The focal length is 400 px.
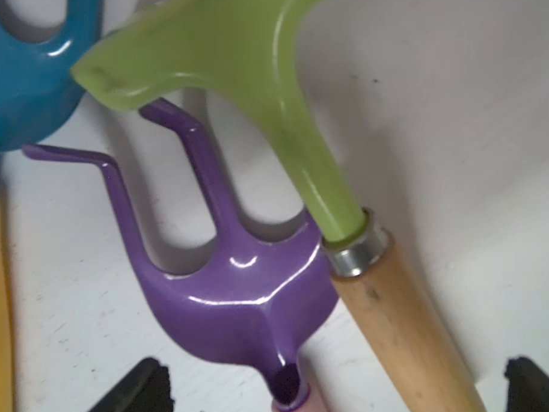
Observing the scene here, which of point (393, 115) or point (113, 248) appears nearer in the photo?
point (393, 115)

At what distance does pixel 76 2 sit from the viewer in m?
0.122

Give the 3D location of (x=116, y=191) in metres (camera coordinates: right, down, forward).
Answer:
(-0.050, -0.006, 0.142)

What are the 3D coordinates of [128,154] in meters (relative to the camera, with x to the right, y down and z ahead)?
(-0.047, -0.017, 0.143)

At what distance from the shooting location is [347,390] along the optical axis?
0.535 feet

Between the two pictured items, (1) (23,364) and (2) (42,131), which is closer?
(2) (42,131)

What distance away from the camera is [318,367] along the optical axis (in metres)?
0.162

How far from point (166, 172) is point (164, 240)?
2.4 cm

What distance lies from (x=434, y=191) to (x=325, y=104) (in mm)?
44

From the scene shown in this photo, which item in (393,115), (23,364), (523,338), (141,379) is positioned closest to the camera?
(141,379)

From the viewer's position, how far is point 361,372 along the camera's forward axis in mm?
159

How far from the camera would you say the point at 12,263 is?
167mm

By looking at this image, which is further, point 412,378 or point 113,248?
point 113,248

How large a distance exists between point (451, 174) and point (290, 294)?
6.5 cm

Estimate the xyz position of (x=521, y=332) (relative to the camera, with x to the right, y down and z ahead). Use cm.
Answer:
(8.8, 4.2, 14.0)

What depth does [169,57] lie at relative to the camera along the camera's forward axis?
9.5 centimetres

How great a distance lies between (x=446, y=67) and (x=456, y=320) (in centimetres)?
8.3

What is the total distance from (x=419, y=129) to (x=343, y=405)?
0.345ft

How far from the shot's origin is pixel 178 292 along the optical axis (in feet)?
0.488

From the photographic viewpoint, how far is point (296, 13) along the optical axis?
3.53 inches

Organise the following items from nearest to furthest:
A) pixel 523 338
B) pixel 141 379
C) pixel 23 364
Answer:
1. pixel 141 379
2. pixel 523 338
3. pixel 23 364

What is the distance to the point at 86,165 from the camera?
0.148m
